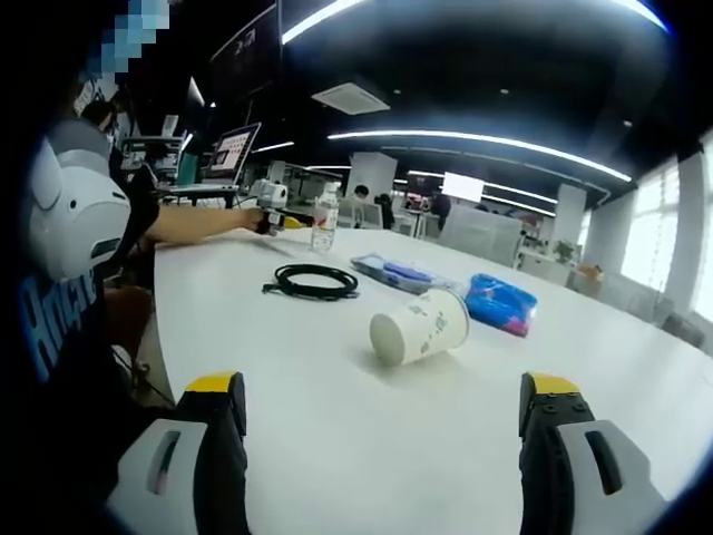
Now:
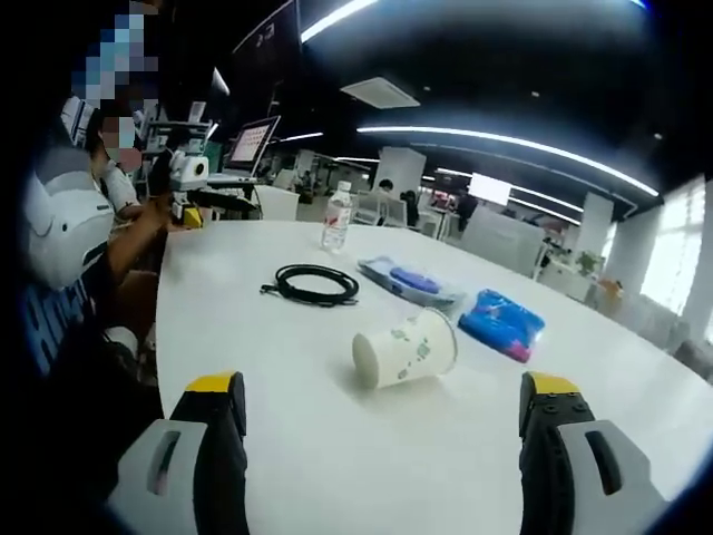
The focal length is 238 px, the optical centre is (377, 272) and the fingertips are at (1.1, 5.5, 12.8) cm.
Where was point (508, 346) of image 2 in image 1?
[506, 322]
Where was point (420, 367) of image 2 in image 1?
[439, 339]
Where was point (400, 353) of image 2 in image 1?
[421, 327]
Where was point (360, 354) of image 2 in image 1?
[380, 334]
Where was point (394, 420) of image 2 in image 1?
[410, 397]
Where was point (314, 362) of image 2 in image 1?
[328, 351]
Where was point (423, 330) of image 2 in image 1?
[437, 305]
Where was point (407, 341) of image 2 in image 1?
[425, 315]
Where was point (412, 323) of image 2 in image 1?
[427, 300]
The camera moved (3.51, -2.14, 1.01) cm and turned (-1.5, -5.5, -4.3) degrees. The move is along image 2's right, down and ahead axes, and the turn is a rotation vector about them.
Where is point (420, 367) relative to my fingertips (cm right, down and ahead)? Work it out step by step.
Same point in image 1: (439, 339)
Lens distortion: small
Without the rotation = (439, 339) rotated by (1.5, 5.5, 4.3) degrees = (458, 340)
Disparity in x = 458 - 420 = 38 px
Pixels from centre = 458 - 377 = 81 px
Depth = (focal length * move right - pixels from centre * move ahead) / disparity = (238 * 3.51 - 81 * 1.01) / 38 = (835.38 - 81.81) / 38 = 753.57 / 38 = 19.8 cm
Right of the camera ~ 3.8 cm
Down from the camera ~ 8.5 cm
Offset = (right, down, depth) - fingertips = (3.8, 8.5, 19.8) - (1.1, 5.5, 12.8) = (2.7, 3.0, 7.0) cm
Is that point where the fingertips would close? no
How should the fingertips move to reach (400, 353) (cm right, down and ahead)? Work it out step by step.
Same point in image 1: (421, 327)
Lens distortion: small
Without the rotation = (421, 327) rotated by (1.5, 5.5, 4.3) degrees = (441, 326)
Disparity in x = 441 - 400 = 41 px
Pixels from centre = 441 - 377 = 64 px
Depth = (focal length * move right - pixels from centre * move ahead) / disparity = (238 * 3.51 - 64 * 1.01) / 41 = (835.38 - 64.64) / 41 = 770.74 / 41 = 18.8 cm
Right of the camera ~ 1.9 cm
Down from the camera ~ 6.8 cm
Offset = (right, down, depth) - fingertips = (1.9, 6.8, 18.8) - (1.1, 5.5, 12.8) = (0.8, 1.3, 6.0) cm
Is that point where the fingertips would close? no
